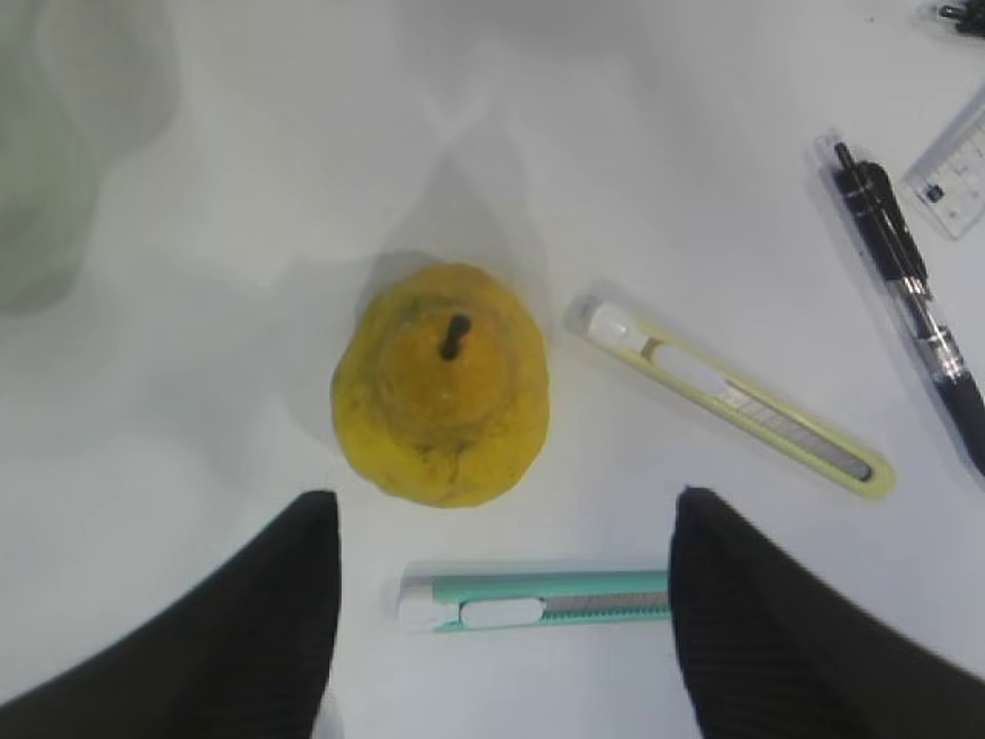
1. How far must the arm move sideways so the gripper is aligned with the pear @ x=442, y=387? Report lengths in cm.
1.5 centimetres to the left
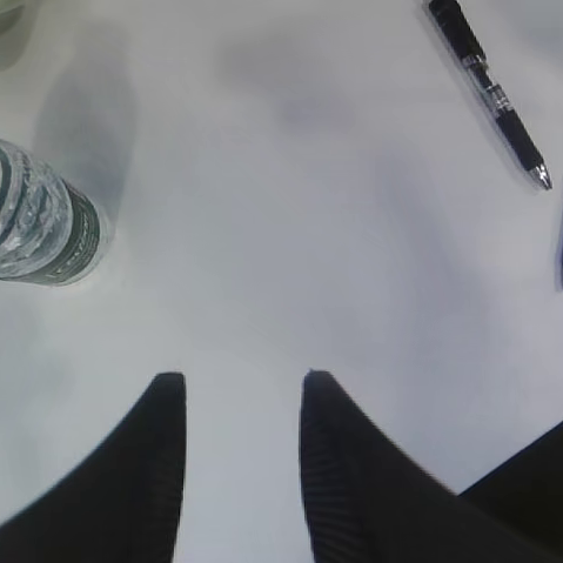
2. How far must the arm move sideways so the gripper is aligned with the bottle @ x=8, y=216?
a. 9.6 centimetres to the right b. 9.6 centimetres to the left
b
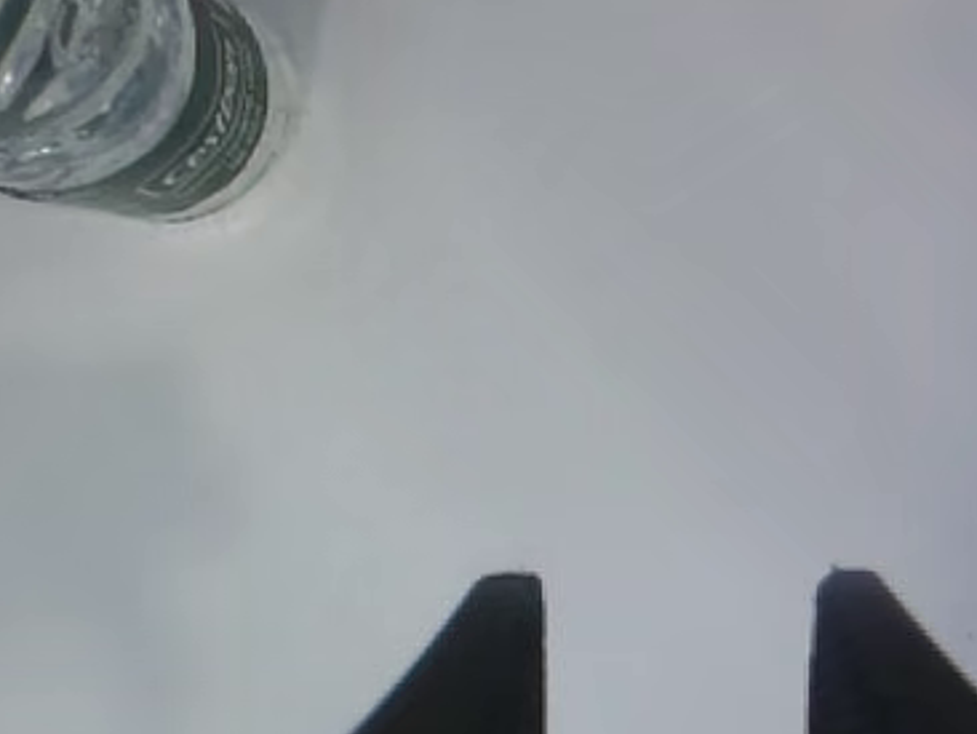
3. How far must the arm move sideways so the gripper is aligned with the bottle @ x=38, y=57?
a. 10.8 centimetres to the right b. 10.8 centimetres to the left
b
